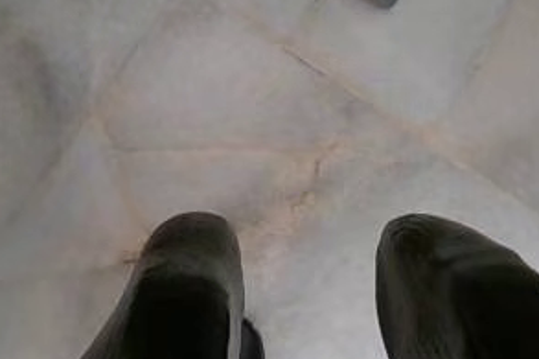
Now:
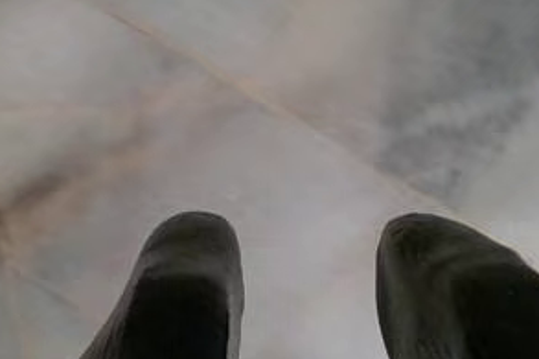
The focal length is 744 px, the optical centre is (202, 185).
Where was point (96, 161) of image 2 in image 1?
[270, 209]
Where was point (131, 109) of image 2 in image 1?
[309, 156]
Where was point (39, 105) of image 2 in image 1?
[210, 146]
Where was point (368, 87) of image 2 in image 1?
out of view
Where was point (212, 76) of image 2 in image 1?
[396, 127]
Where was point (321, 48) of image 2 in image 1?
[512, 105]
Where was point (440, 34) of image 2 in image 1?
out of view
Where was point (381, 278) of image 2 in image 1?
on the gripper
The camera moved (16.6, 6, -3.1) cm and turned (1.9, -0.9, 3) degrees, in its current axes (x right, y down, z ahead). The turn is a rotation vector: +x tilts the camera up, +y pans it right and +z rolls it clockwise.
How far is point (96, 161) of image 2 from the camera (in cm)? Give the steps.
Same point in image 1: (270, 209)
Lens distortion: small
Without the rotation = (270, 209) rotated by (-1.9, 0.9, -3) degrees = (284, 230)
Parallax in x = 284 - 96 = 188 px
Pixels from centre = 284 - 202 = 82 px
Depth = (focal length * move right - pixels from centre * move ahead) / parallax = (744 * 16.6 - 82 * (-3.1)) / 188 = (12350.4 - (-254.2)) / 188 = 12604.6 / 188 = 67.0 cm
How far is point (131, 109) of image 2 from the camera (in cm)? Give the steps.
Same point in image 1: (309, 156)
Lens distortion: small
Without the rotation = (309, 156) rotated by (-1.9, 0.9, -3) degrees = (320, 175)
Parallax in x = 320 - 131 = 189 px
Pixels from centre = 320 - 202 = 118 px
Depth = (focal length * move right - pixels from centre * move ahead) / parallax = (744 * 16.6 - 118 * (-3.1)) / 189 = (12350.4 - (-365.8)) / 189 = 12716.2 / 189 = 67.3 cm
